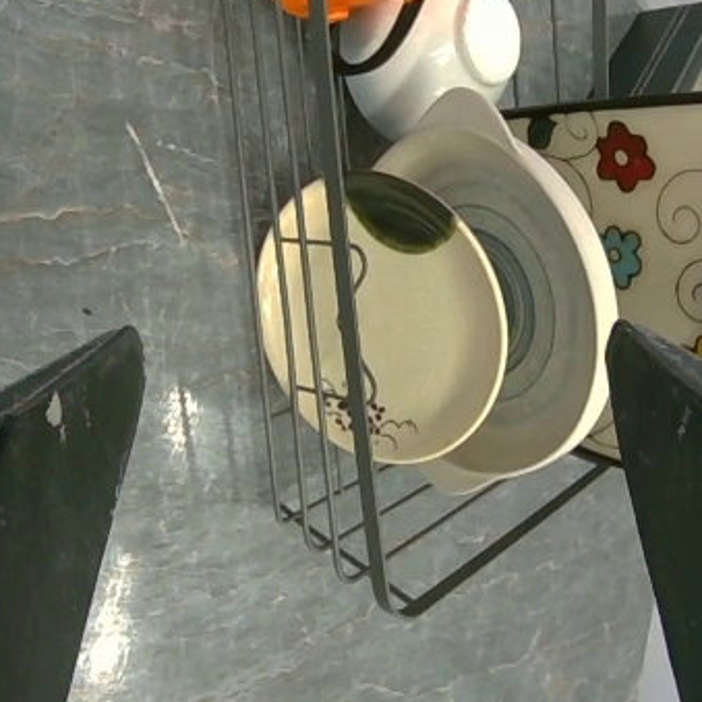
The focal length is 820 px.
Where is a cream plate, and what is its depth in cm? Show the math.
Location: (533, 230)
Edges: (475, 93), (532, 468)
Apparent size = √((532 - 475)² + (468 - 93)²) = 379 px
True size ≈ 18.2 cm
Depth = focal length × true size / apparent size = 820 × 18.2 / 379 = 39.4 cm
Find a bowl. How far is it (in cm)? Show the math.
Location: (404, 50)
Edges: (350, 90), (514, 15)
Apparent size = √((514 - 350)² + (90 - 15)²) = 180 px
True size ≈ 10.4 cm
Depth = focal length × true size / apparent size = 820 × 10.4 / 180 = 47.4 cm
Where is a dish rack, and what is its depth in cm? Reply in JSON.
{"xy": [400, 535], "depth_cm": 55.2}
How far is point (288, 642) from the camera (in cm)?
47.9
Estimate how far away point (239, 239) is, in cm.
44.4
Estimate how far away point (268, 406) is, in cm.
45.1
